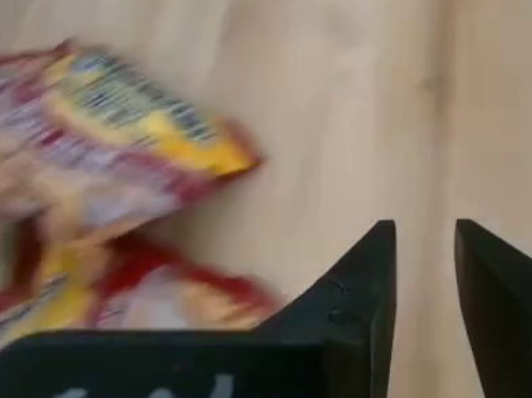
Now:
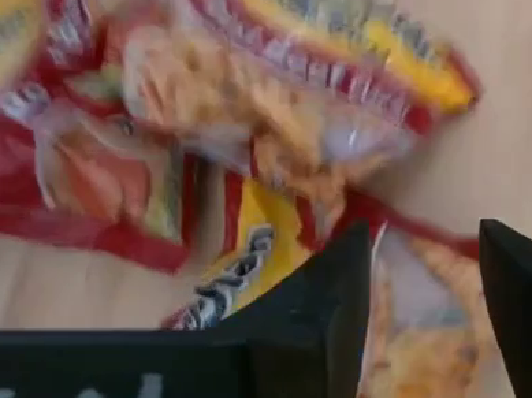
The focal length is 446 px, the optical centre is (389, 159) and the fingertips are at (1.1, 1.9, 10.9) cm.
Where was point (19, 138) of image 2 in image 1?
out of view
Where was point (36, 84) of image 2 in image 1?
out of view
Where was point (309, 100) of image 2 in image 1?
[83, 179]
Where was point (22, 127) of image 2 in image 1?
out of view
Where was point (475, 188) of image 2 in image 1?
[257, 236]
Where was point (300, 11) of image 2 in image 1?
[93, 111]
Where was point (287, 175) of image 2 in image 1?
[66, 237]
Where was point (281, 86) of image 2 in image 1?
[61, 170]
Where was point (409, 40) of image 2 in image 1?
[182, 127]
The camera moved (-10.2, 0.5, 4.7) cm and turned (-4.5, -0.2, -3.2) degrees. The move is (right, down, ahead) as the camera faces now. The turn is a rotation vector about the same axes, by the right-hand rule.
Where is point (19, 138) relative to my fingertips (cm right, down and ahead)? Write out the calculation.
Same point in image 1: out of view, so can't triangulate
Depth: about 15.1 cm
Right of the camera: about -12.7 cm
Down from the camera: about -0.7 cm
Offset = (right, down, depth) - fingertips = (-12.7, -0.7, 15.1) - (1.1, 1.9, 10.9) = (-13.8, -2.6, 4.2) cm
Between the fingers? no
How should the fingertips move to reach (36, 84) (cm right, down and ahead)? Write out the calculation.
Same point in image 1: out of view, so can't triangulate
Depth: about 15.4 cm
Right of the camera: about -12.4 cm
Down from the camera: about -2.7 cm
Offset = (right, down, depth) - fingertips = (-12.4, -2.7, 15.4) - (1.1, 1.9, 10.9) = (-13.5, -4.6, 4.5) cm
Between the fingers? no
